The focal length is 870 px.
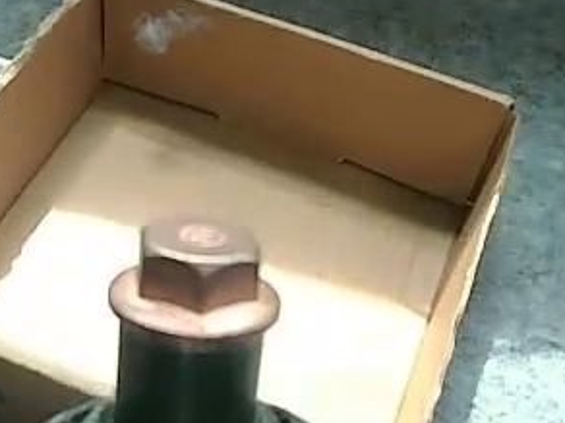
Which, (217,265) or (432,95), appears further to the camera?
(432,95)

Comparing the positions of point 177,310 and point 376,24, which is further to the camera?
point 376,24

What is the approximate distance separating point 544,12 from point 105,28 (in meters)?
0.21

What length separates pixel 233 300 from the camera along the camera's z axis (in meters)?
0.10

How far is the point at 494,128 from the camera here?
0.30m

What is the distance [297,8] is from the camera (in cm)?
39.8

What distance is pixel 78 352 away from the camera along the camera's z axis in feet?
0.89

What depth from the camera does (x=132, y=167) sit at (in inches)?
12.73

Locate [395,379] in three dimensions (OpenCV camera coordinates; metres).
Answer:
(0.037, 0.054, 0.282)

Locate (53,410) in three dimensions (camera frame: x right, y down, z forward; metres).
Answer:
(-0.061, 0.053, 0.226)

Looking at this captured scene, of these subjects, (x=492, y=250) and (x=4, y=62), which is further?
(x=4, y=62)

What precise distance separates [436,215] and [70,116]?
14.2 cm

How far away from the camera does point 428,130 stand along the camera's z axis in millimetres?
311

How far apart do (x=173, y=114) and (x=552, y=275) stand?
154 millimetres

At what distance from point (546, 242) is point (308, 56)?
11.2 cm

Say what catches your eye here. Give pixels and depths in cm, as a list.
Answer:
- copper bolt [198, 300]: 9.8 cm

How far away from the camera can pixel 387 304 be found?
11.83 inches

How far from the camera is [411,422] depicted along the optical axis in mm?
239
